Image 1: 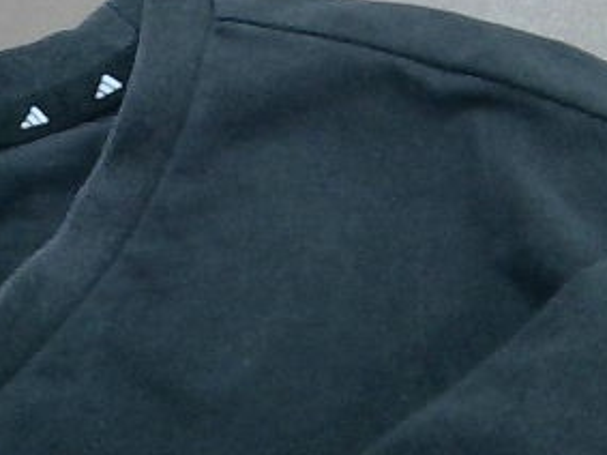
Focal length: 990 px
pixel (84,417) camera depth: 19.7 centimeters
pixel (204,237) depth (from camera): 21.2 centimeters
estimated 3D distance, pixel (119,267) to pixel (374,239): 5.4 centimeters
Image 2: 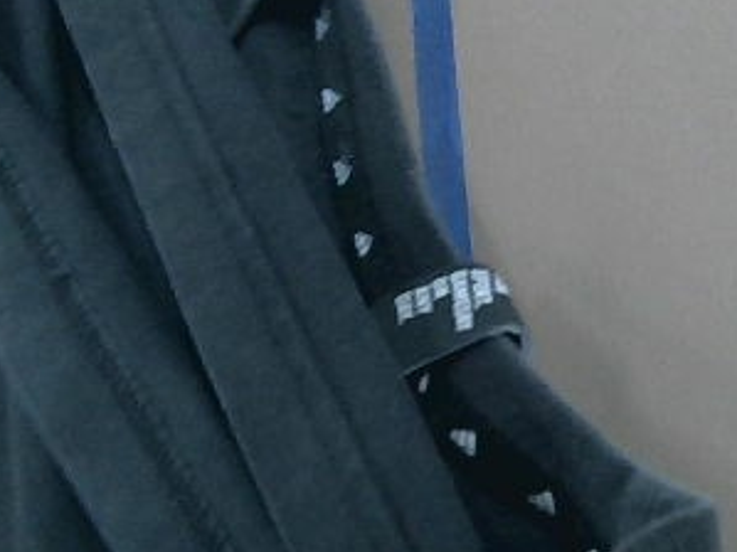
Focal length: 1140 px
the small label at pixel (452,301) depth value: 21.5 centimeters
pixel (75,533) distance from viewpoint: 23.4 centimeters
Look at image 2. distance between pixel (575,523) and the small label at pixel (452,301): 4.9 centimeters
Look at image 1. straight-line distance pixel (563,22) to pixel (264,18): 7.0 centimeters
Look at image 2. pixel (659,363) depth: 21.7 centimeters
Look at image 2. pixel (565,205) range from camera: 24.0 centimeters
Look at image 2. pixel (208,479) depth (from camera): 21.2 centimeters
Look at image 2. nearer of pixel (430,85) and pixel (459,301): pixel (459,301)
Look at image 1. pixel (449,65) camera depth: 22.3 centimeters
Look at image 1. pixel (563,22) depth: 24.2 centimeters
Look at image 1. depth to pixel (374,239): 21.3 centimeters
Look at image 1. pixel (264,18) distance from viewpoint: 22.6 centimeters
